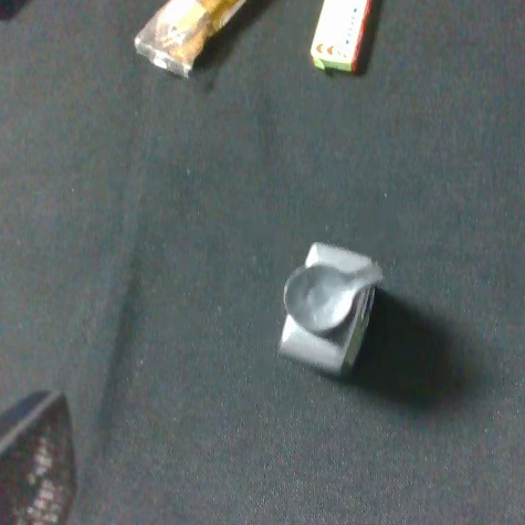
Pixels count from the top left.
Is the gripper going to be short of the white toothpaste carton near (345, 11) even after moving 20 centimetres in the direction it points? Yes
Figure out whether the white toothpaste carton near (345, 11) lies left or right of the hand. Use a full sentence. To line up with the white toothpaste carton near (345, 11), the gripper must shift right.
